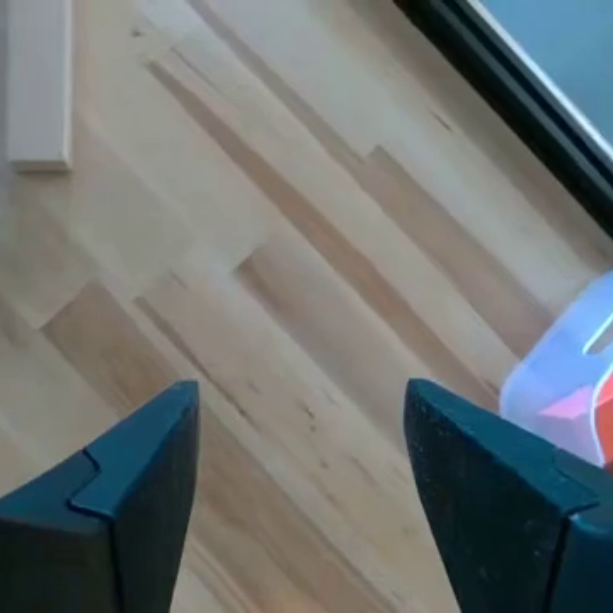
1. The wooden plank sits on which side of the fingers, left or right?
My answer: left.
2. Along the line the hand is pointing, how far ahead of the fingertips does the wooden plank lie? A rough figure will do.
Looks like 8 inches.
